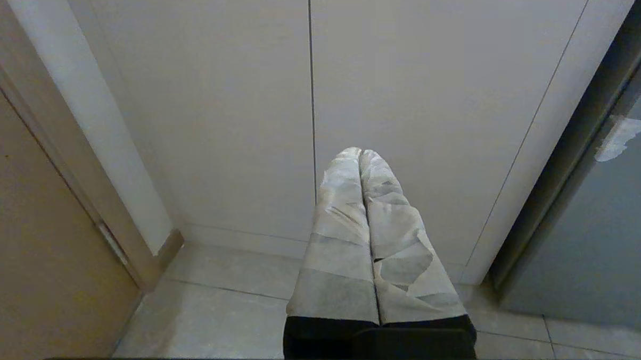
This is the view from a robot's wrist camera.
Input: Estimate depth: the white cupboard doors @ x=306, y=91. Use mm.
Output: 882 mm
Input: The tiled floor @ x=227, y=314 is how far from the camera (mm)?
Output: 1191 mm
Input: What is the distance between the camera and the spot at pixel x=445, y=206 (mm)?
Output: 1057 mm
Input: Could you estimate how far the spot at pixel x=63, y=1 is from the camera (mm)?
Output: 836 mm
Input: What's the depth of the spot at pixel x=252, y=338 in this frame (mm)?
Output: 1124 mm
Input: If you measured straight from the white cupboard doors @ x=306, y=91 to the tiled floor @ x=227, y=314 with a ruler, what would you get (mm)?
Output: 801 mm
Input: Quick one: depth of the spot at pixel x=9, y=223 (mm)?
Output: 779 mm
